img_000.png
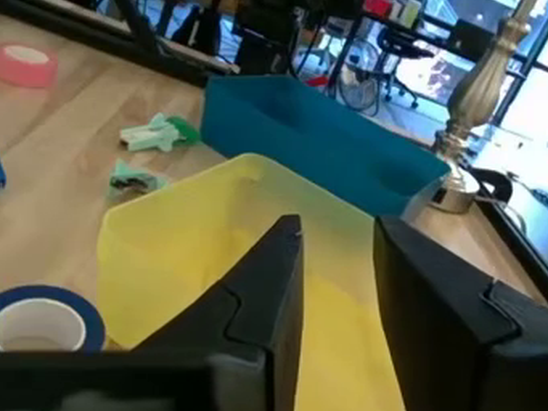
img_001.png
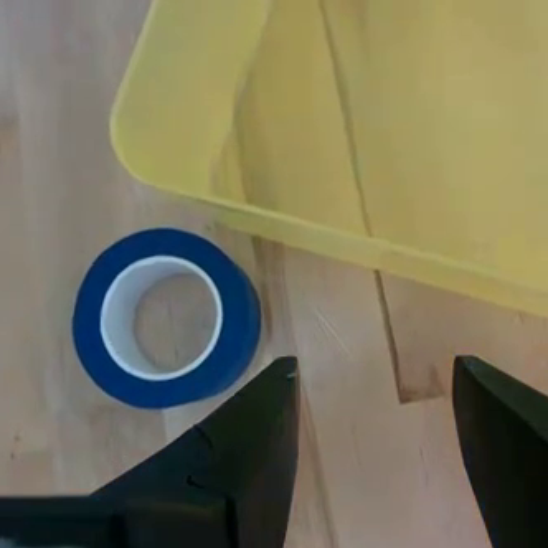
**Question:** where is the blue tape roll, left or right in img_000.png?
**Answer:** left

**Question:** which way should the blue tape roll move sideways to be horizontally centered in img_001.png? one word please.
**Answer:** right

